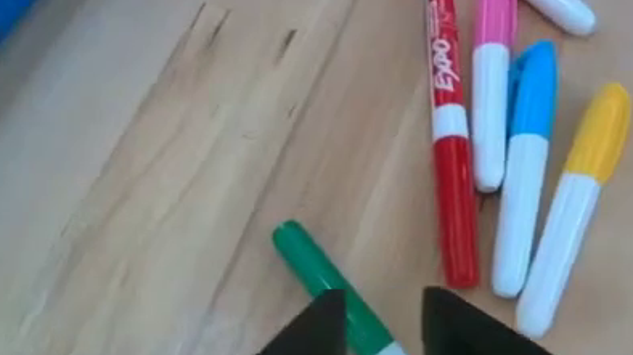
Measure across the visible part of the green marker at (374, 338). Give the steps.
Real span ≈ 1.0 cm
Opposite edges: (356, 353), (386, 329)
Span in the image = sqrt((386 - 356)^2 + (353 - 329)^2) = 38 px
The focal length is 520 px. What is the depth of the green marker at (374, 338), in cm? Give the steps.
Distance from the camera = focal length * real span / span in the image = 520 * 1.0 / 38 = 13.7 cm
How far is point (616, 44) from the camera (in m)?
0.184
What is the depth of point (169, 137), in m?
0.176
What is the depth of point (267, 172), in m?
0.170
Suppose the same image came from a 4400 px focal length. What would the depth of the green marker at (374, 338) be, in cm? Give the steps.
Distance from the camera = focal length * real span / span in the image = 4400 * 1.0 / 38 = 115.8 cm
